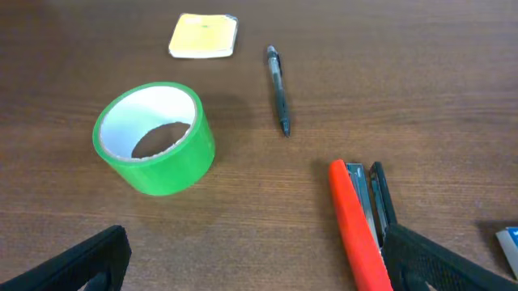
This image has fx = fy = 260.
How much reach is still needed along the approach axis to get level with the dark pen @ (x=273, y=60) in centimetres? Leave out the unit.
25.2
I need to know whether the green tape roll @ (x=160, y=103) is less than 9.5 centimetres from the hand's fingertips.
No
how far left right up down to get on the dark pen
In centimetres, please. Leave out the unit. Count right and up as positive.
(1.7, 2.7)
